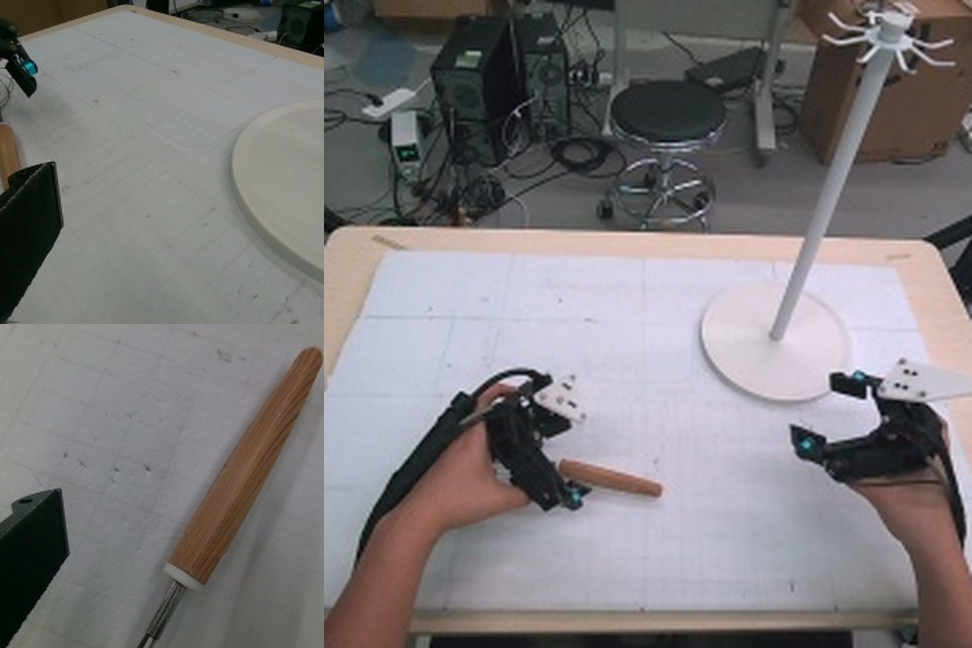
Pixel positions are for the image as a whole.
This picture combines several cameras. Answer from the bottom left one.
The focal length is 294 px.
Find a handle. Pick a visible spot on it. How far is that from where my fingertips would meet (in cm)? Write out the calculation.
Where the fingertips would meet: at (201, 505), depth ~ 11.4 cm
Handle: at (248, 471), depth ~ 11.9 cm
Forward = object depth - fingertip depth = 11.9 - 11.4 = 0.5 cm
Right of the fingertips ~ 2.0 cm
Down from the fingertips ~ -1.3 cm
Distance = sqrt(forward**2 + right**2 + down**2) = sqrt(0.5**2 + 2.0**2 + (-1.3)**2) = 2.4 cm
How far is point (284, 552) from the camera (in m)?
0.130
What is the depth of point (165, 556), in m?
0.127
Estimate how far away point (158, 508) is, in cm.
13.3
